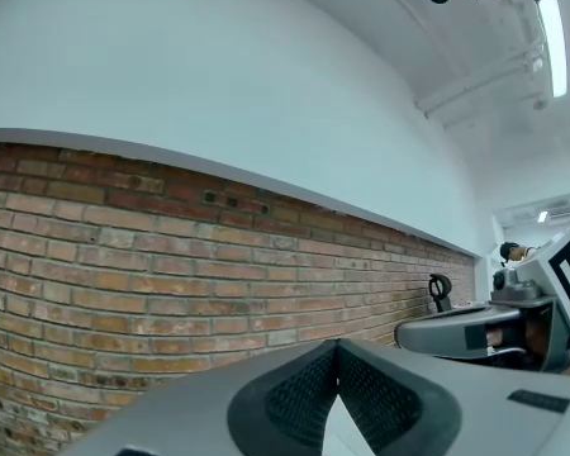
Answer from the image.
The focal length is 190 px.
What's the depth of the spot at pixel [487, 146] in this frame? roughly 181.3 cm
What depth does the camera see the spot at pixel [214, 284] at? roughly 59.0 cm
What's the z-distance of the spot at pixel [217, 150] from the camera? roughly 54.0 cm
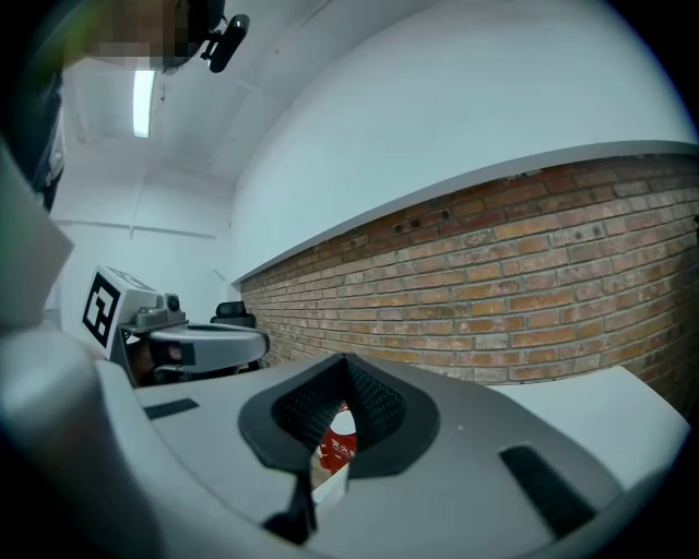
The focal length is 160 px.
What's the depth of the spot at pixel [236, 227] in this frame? roughly 189.7 cm
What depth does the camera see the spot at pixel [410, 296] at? roughly 61.9 cm
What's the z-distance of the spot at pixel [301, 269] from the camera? roughly 108.9 cm
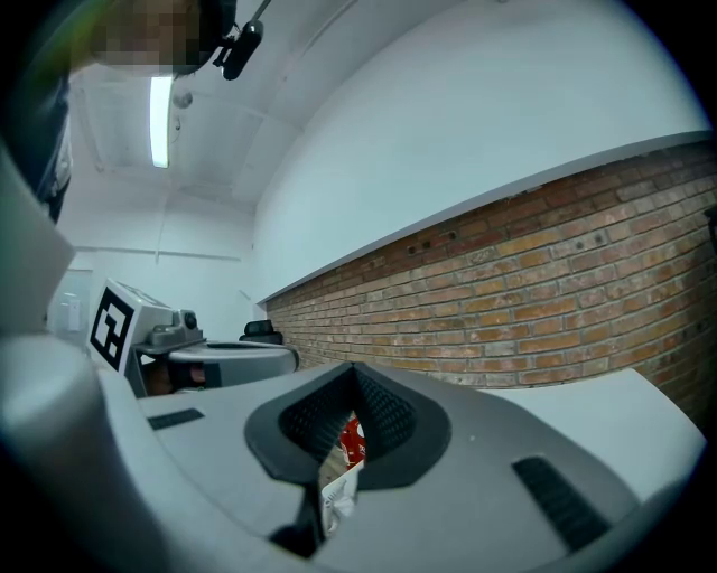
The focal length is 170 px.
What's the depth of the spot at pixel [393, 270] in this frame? roughly 82.5 cm
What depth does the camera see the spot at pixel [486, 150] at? roughly 39.5 cm
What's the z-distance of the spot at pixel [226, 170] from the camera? roughly 172.4 cm
